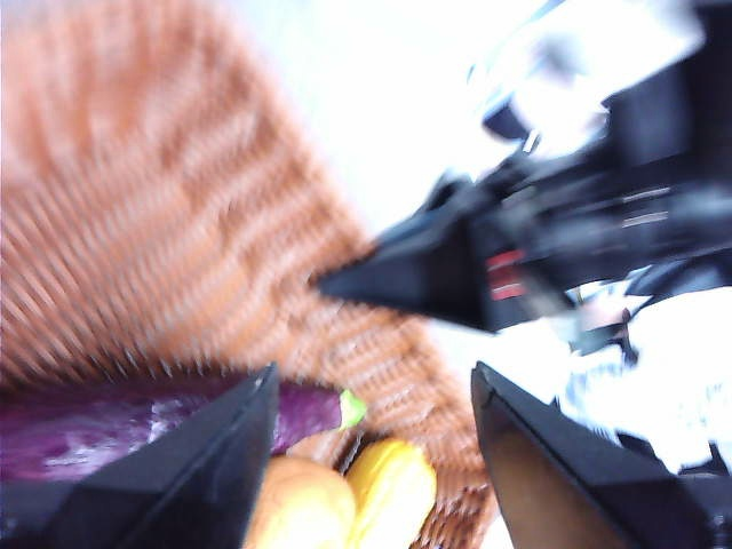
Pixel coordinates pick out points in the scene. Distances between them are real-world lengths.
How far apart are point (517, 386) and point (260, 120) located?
183 millimetres

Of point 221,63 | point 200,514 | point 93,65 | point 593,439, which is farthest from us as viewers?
point 221,63

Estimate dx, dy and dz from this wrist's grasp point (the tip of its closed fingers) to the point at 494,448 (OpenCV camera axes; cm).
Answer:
(2.0, 0.2, -4.5)

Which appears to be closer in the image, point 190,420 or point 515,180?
point 190,420

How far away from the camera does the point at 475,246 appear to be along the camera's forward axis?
21.5cm

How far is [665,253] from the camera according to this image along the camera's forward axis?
0.205 meters

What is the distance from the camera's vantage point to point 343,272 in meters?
0.229

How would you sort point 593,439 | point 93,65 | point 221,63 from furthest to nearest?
1. point 221,63
2. point 93,65
3. point 593,439

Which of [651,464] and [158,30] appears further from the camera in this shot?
[158,30]

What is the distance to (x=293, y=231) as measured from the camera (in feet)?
0.816

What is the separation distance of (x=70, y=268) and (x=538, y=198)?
19.3 cm

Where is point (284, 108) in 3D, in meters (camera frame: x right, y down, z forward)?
(-0.041, -0.076, 0.236)

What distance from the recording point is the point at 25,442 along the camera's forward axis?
0.169 meters

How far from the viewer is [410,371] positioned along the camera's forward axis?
0.882 feet

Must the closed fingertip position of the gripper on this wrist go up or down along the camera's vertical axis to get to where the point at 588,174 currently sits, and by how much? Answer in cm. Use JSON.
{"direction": "up", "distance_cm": 6.8}

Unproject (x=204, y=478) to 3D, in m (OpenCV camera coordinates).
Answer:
(-0.025, 0.029, 0.076)

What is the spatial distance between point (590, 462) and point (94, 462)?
0.170m

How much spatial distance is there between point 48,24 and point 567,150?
0.672 feet

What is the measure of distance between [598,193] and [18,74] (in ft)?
0.722

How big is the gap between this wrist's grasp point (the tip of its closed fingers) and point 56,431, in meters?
0.118

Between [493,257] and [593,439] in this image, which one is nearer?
[593,439]

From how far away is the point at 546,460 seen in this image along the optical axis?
2.95 inches

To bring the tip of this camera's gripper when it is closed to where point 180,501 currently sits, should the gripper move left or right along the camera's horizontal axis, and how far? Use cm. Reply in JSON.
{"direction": "left", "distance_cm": 2.0}

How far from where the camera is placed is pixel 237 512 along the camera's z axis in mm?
67

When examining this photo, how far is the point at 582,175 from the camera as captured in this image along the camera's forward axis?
0.690ft

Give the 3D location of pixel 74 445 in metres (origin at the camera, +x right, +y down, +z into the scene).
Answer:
(-0.101, 0.057, 0.177)
